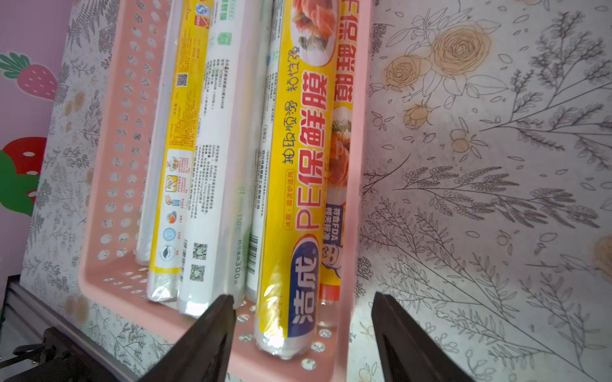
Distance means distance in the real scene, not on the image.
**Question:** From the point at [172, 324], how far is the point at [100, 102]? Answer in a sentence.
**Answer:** A straight line from the point at [172, 324] to the point at [100, 102] would be 396 millimeters long.

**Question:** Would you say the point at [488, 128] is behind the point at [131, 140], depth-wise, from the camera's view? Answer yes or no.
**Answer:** No.

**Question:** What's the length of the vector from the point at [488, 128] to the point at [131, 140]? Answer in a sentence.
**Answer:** From the point at [488, 128] to the point at [131, 140] it is 342 millimeters.

